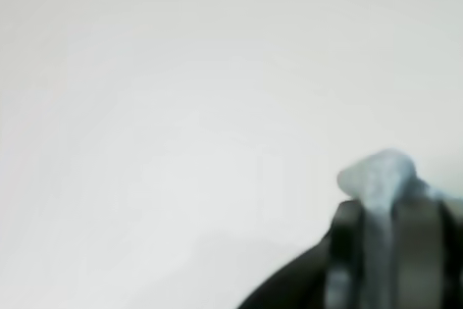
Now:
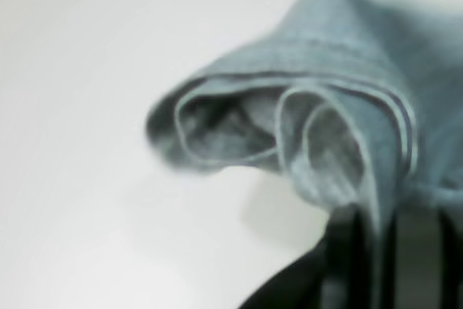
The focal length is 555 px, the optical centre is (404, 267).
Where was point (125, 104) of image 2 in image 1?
out of view
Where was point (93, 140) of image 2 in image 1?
out of view
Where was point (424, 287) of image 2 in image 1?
moved
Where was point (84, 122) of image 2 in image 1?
out of view
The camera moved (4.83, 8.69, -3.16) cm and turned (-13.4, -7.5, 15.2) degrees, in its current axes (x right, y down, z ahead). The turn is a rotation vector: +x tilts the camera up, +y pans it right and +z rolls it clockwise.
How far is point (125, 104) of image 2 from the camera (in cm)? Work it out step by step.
In image 1: out of view, so can't triangulate
Estimated depth ≈ 22.1 cm
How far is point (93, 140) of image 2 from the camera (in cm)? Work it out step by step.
In image 1: out of view, so can't triangulate
Estimated depth ≈ 22.1 cm
